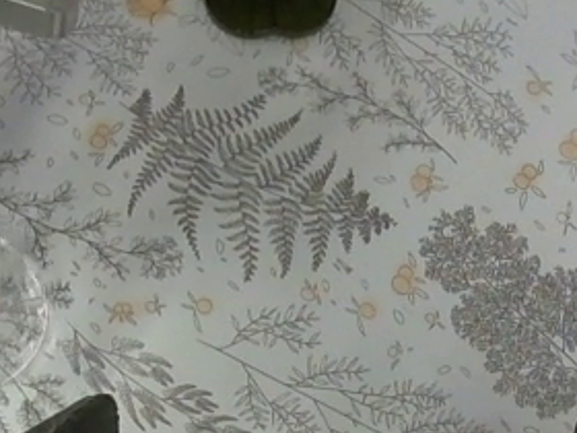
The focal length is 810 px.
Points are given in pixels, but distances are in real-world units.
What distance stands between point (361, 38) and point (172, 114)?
118 mm

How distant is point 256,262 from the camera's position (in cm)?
44.3

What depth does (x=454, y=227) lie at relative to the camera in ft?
1.499

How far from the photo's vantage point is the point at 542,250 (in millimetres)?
458

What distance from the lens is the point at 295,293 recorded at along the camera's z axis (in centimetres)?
44.0

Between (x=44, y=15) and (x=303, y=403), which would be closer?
(x=44, y=15)

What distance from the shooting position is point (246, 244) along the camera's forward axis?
0.446 meters

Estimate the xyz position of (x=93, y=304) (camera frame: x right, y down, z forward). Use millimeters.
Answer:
(-102, 47, 431)

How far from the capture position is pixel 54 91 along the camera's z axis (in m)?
0.460

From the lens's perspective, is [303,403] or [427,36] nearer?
[303,403]

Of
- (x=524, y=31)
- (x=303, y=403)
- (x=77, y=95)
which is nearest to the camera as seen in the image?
(x=303, y=403)

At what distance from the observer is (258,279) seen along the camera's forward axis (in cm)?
44.1

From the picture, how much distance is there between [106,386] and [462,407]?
19.1 centimetres

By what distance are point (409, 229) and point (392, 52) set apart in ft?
0.347

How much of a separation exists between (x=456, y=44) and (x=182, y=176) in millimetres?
179

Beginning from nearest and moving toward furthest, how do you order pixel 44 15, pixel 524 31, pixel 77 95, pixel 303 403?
pixel 44 15 < pixel 303 403 < pixel 77 95 < pixel 524 31

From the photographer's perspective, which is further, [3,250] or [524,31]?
[524,31]

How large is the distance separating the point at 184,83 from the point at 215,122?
28 mm

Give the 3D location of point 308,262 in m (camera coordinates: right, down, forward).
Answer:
(0.011, 0.026, 0.445)

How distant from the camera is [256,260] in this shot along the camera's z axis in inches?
17.46

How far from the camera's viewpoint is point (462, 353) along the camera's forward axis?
439 mm

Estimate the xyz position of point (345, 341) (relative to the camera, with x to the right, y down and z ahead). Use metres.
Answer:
(0.031, 0.068, 0.436)
